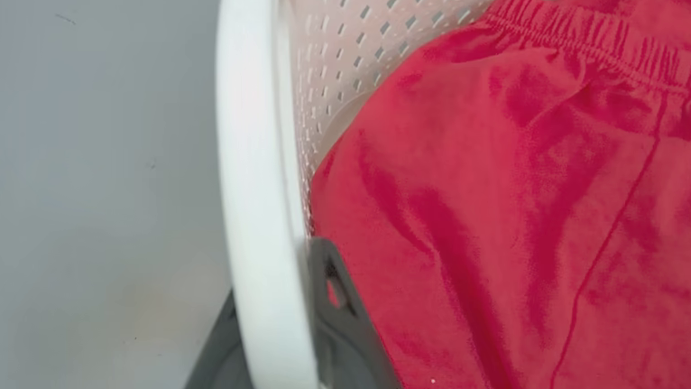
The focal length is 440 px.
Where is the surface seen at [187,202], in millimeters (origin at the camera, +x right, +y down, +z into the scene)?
(-119, 5, 321)

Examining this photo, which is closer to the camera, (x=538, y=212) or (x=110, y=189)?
(x=538, y=212)

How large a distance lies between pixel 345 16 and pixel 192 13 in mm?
245

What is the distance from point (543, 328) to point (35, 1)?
1.381ft

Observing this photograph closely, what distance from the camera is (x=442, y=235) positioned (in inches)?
6.95

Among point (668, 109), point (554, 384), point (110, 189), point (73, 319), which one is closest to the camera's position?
point (554, 384)

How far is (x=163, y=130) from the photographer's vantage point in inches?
13.58

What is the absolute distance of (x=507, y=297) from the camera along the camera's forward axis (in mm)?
175

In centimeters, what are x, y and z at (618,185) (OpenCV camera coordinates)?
(10.4, -0.3, 18.6)

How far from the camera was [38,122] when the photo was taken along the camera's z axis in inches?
12.96

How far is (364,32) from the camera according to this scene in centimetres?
17.8

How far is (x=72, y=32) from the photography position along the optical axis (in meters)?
0.339

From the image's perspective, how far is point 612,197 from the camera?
185mm

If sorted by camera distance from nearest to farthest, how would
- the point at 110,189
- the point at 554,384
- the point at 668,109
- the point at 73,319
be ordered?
the point at 554,384, the point at 668,109, the point at 73,319, the point at 110,189

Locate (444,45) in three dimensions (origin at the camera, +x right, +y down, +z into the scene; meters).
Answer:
(0.041, -0.063, 0.201)

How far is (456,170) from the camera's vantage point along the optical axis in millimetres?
176

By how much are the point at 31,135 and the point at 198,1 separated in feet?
0.578

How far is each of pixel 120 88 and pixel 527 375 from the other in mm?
341

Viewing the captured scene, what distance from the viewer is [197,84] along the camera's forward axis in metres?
0.353

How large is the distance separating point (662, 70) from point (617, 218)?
2.51 inches

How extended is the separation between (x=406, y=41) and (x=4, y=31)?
337 millimetres

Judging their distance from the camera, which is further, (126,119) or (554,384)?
(126,119)

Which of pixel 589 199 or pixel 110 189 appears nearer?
pixel 589 199
